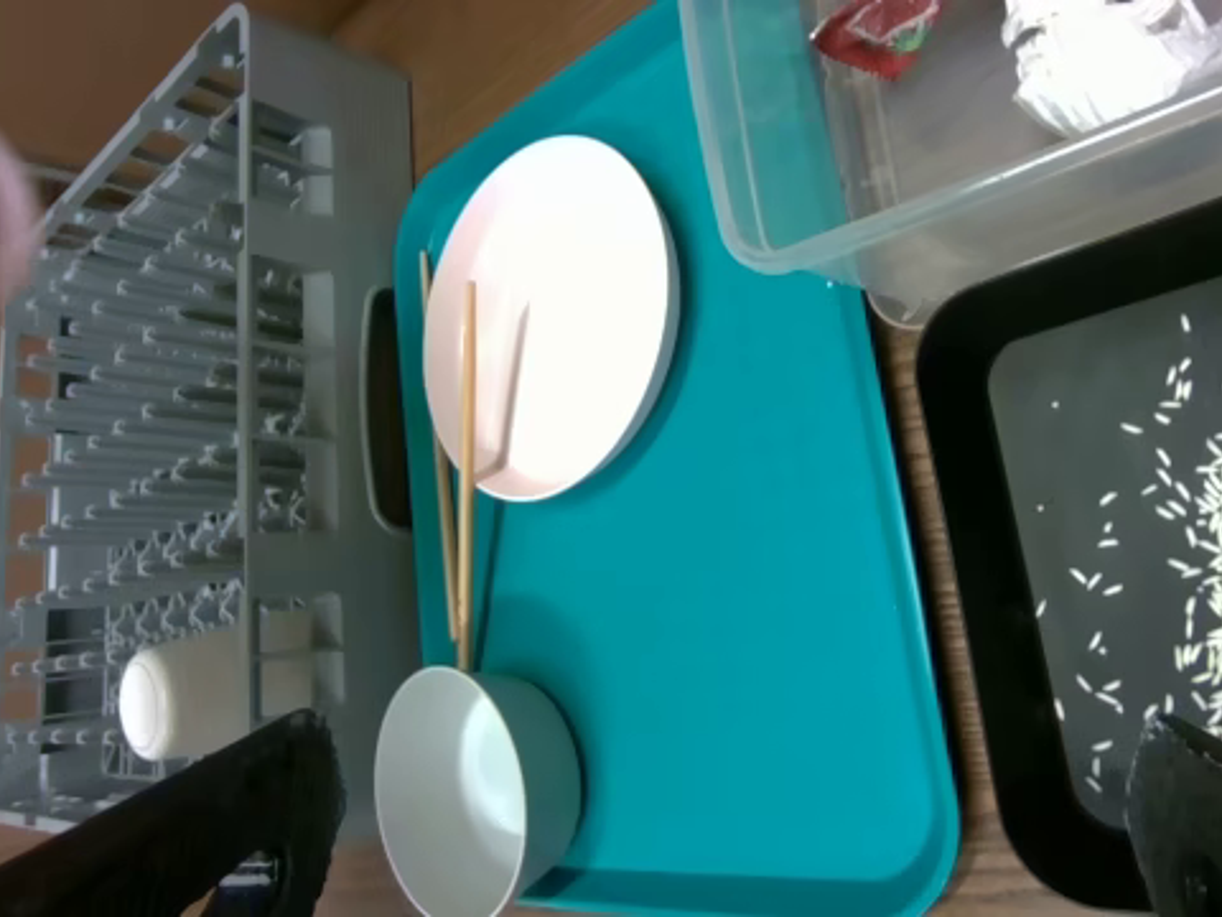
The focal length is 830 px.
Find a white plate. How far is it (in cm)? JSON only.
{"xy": [561, 245], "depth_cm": 43.4}
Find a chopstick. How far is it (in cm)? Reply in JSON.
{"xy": [441, 459], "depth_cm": 47.8}
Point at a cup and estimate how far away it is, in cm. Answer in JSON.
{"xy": [474, 742], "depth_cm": 45.0}
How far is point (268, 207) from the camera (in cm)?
47.1
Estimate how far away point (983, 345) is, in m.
0.289
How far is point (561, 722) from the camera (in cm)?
41.0
